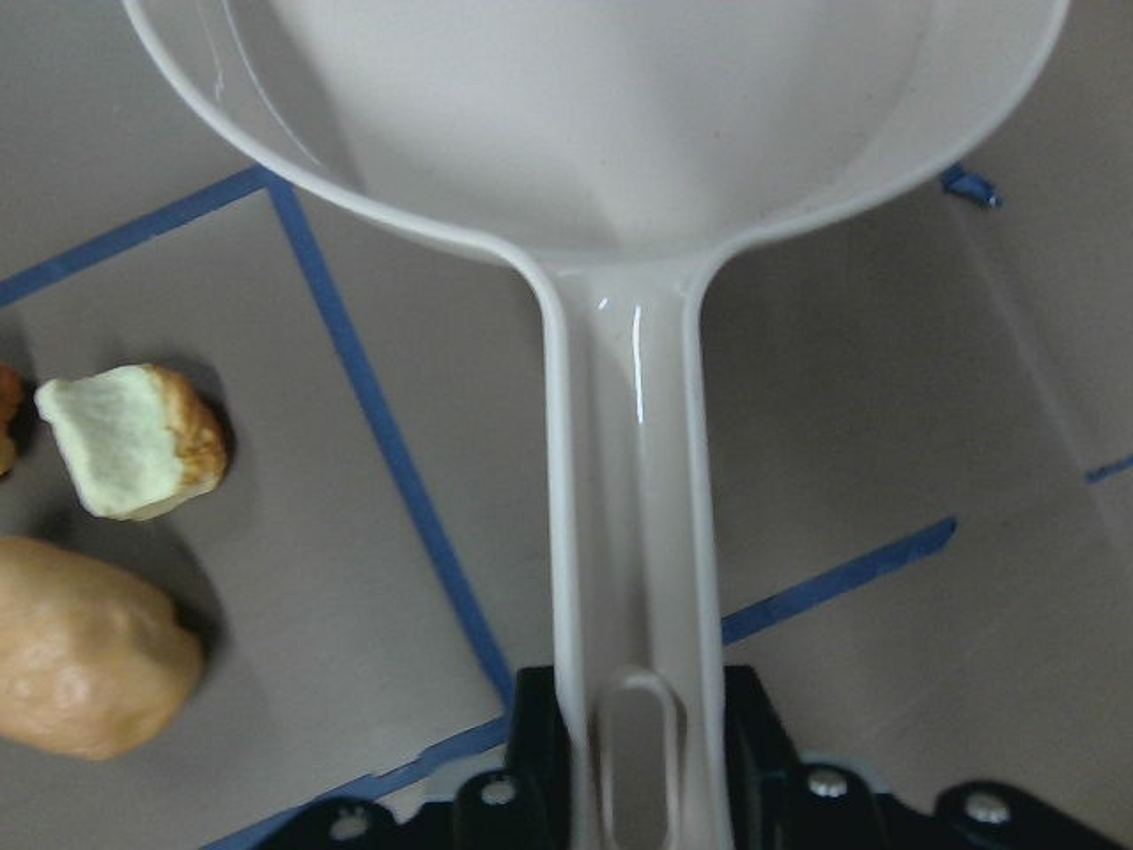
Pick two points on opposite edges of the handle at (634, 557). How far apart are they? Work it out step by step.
Actual size ≈ 2.8 cm
Endpoints: (553, 563), (712, 553)
Apparent size = √((712 − 553)² + (563 − 553)²) = 159 px
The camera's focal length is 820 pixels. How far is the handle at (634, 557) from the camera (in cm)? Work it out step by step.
Distance from the camera = focal length × actual size ÷ apparent size = 820 × 2.8 ÷ 159 = 14.4 cm
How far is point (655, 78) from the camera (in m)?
0.223
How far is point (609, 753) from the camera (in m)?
0.144
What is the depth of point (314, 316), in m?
0.329
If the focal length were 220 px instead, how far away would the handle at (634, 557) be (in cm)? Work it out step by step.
Distance from the camera = focal length × actual size ÷ apparent size = 220 × 2.8 ÷ 159 = 3.9 cm
